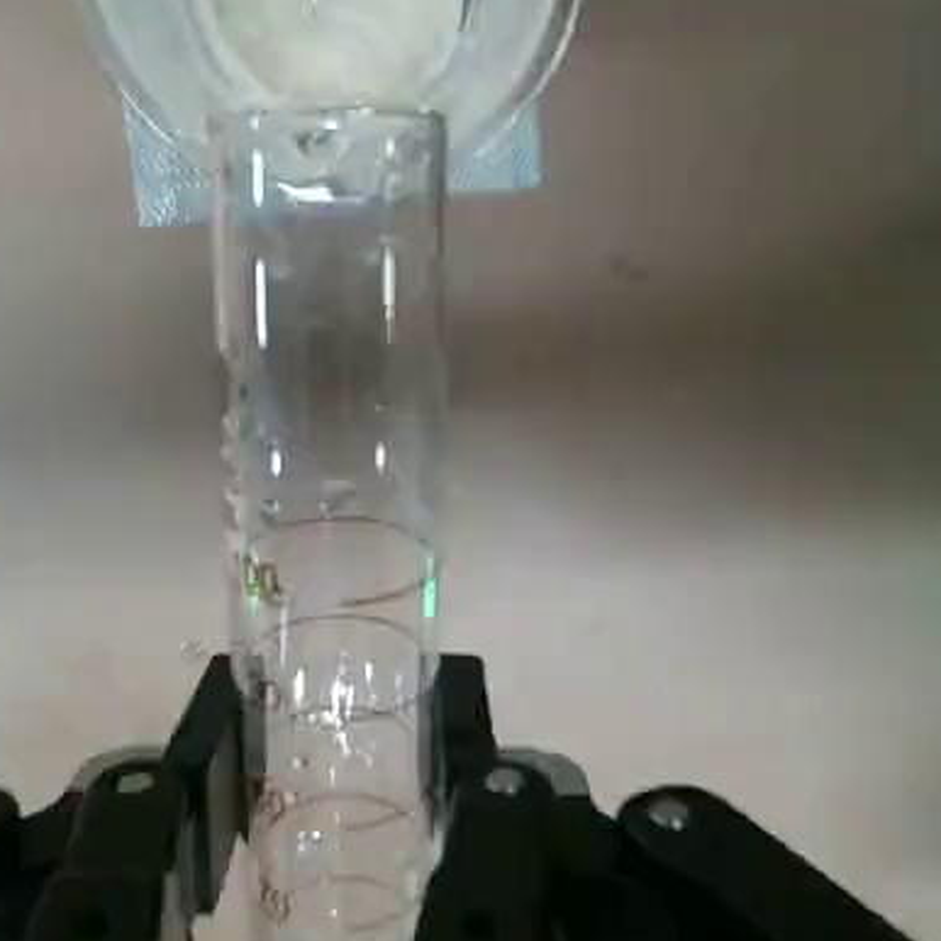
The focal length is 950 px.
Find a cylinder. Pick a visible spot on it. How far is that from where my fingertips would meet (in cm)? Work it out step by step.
Where the fingertips would meet: at (349, 703), depth ~ 15.6 cm
Cylinder: at (327, 193), depth ~ 11.5 cm
Ahead = object depth - fingertip depth = 11.5 - 15.6 = -4.1 cm
Right of the fingertips ~ 0.0 cm
Down from the fingertips ~ -7.5 cm
Straight-line distance = sqrt(ahead**2 + right**2 + down**2) = sqrt((-4.1)**2 + 0.0**2 + (-7.5)**2) = 8.5 cm
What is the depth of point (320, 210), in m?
0.116
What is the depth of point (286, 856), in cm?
13.5
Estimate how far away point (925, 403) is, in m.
0.479
